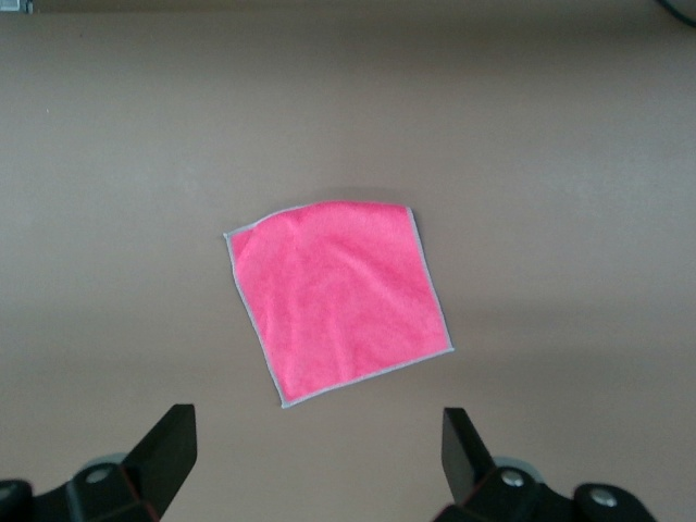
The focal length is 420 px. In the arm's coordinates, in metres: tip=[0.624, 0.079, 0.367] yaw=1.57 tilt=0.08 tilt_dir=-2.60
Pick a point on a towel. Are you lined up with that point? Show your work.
Towel: pixel (332, 277)
Where the gripper would land: (352, 296)
Gap right in the picture ≈ -0.025 m
Gap up in the picture ≈ 0.024 m
Picture right, in the arm's axes = (cos(yaw), sin(yaw)) = (cos(1.57), sin(1.57)) = (0.001, 1.000)
Picture up, in the arm's axes = (-sin(yaw), cos(yaw)) = (-1.000, 0.001)
Move = gap right × picture right + gap up × picture up = -0.025 × (0.001, 1.000) + 0.024 × (-1.000, 0.001) = (-0.024, -0.025) m
New position = tip + move = (0.624, 0.079) + (-0.024, -0.025) = (0.600, 0.054) m
Length of the move = √((-0.024)² + (-0.025)²) = 0.035 m
Lined up (within 0.02 m)? 0.035 ≥ 0.02, so no
